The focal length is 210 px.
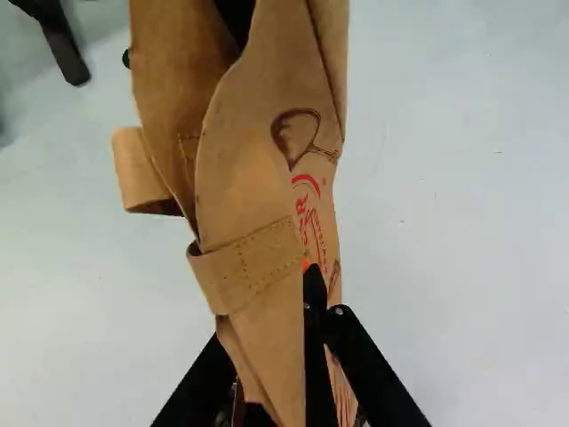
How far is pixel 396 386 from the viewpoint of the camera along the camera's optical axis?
87mm

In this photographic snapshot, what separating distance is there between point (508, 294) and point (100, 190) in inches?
56.58

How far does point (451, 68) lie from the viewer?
0.704 meters

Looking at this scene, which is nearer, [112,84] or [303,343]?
[303,343]

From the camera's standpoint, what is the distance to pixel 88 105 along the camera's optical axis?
2.184 feet

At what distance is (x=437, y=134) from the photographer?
71.2 centimetres

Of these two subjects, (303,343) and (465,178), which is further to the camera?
(465,178)

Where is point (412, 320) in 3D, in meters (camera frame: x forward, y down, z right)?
(0.738, 0.347, 0.422)

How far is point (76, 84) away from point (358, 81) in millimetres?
900

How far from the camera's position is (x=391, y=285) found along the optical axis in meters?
0.729

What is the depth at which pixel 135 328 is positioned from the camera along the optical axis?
0.698 m

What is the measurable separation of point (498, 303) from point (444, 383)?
347 millimetres

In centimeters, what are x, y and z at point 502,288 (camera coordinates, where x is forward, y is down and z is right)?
(74.1, 24.0, 75.2)

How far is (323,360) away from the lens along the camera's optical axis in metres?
0.099

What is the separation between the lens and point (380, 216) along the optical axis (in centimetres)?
71.7

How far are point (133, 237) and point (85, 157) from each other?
11.70 inches

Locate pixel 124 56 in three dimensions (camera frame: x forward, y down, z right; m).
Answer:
(0.664, -0.528, -0.534)

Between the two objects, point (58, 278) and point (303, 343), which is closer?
point (303, 343)

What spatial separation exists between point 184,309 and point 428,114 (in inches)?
41.01

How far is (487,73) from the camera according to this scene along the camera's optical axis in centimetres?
70.9

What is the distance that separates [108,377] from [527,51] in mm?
1861
